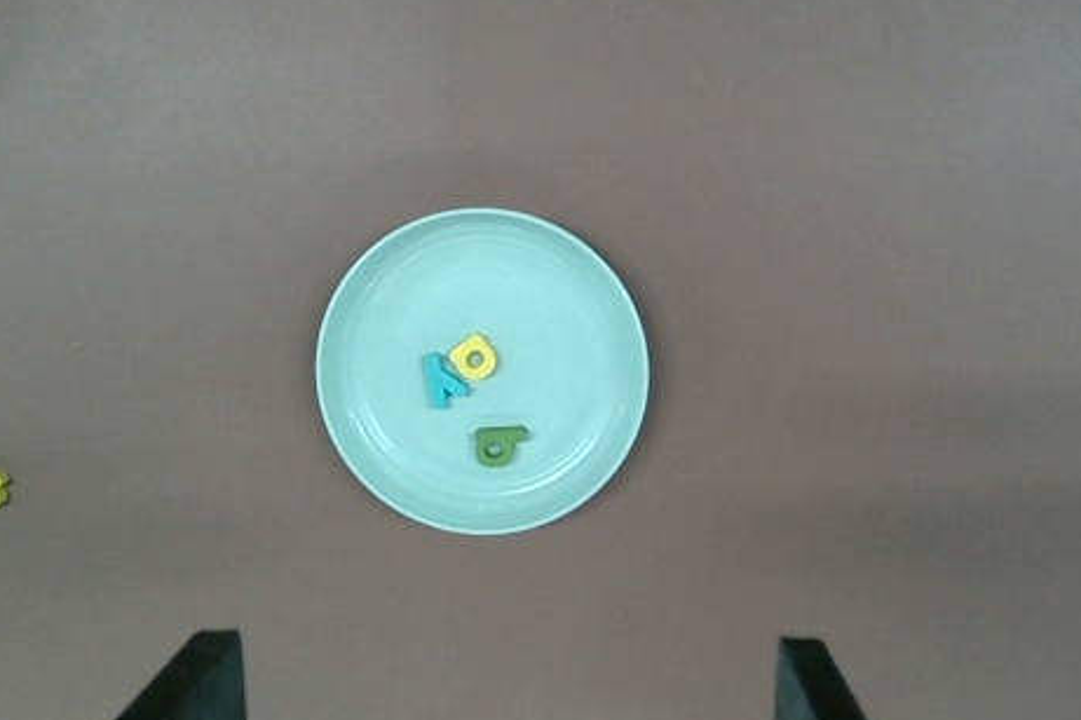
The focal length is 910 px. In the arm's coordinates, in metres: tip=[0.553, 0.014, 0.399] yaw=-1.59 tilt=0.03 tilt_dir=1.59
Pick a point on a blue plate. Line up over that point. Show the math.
Blue plate: pixel (507, 277)
Where the gripper would land: (573, 349)
Error right in the image ≈ -0.040 m
Error up in the image ≈ 0.044 m
Image right, in the arm's axes = (cos(yaw), sin(yaw)) = (cos(-1.59), sin(-1.59)) = (-0.019, -1.000)
Image up, in the arm's axes = (-sin(yaw), cos(yaw)) = (1.000, -0.019)
Move = error right × image right + error up × image up = -0.040 × (-0.019, -1.000) + 0.044 × (1.000, -0.019) = (0.045, 0.039) m
Goal = tip + move = (0.553, 0.014) + (0.045, 0.039) = (0.598, 0.053) m
Length of the move = √(0.045² + 0.039²) = 0.060 m
Lined up already (within 0.02 m)? 0.060 ≥ 0.02, so no
